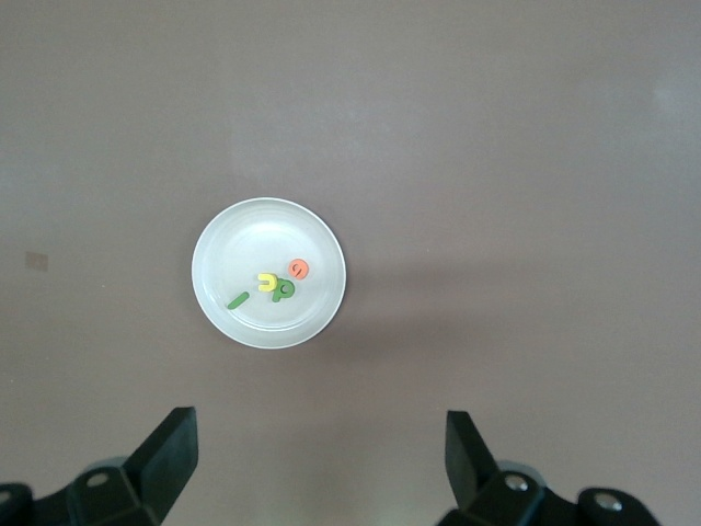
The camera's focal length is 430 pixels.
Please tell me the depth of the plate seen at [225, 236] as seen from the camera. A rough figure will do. Around 555 mm
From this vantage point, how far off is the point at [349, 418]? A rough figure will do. Around 603 mm
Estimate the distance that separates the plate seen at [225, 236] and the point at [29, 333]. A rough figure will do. Around 314 mm
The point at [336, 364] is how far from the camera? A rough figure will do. Around 590 mm
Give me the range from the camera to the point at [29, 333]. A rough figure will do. Around 584 mm
